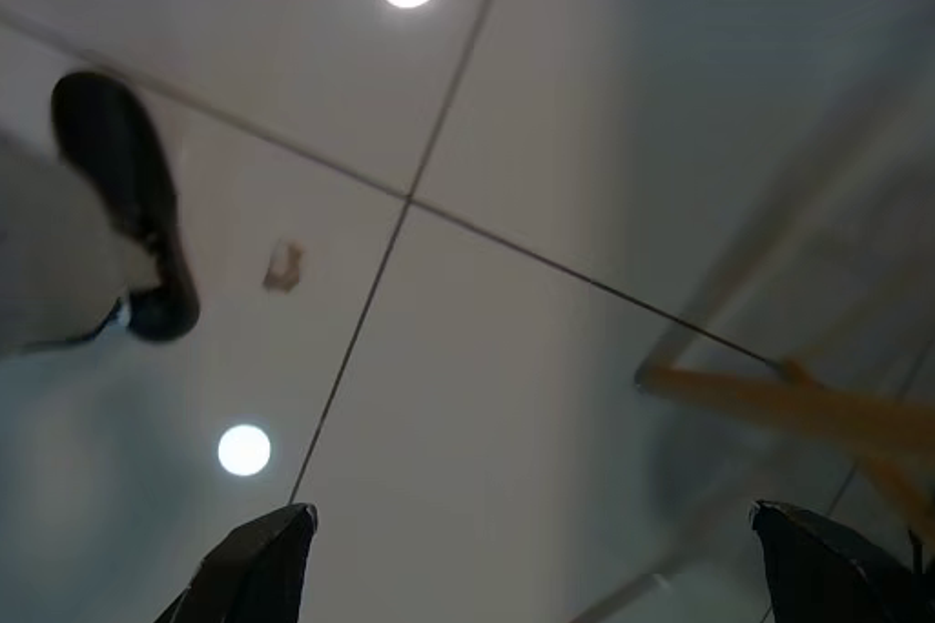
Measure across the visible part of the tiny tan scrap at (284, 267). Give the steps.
Actual size ~ 4.3 cm
Edges: (278, 290), (293, 241)
Apparent size = sqrt((293 - 278)**2 + (290 - 241)**2) = 51 px
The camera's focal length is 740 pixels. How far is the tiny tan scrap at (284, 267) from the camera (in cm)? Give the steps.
Depth = focal length * actual size / apparent size = 740 * 4.3 / 51 = 62.4 cm
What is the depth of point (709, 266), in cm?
73.5
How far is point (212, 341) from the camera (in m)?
0.637
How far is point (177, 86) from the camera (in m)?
0.566
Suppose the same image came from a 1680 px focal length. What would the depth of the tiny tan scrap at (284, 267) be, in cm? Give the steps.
Depth = focal length * actual size / apparent size = 1680 * 4.3 / 51 = 141.6 cm
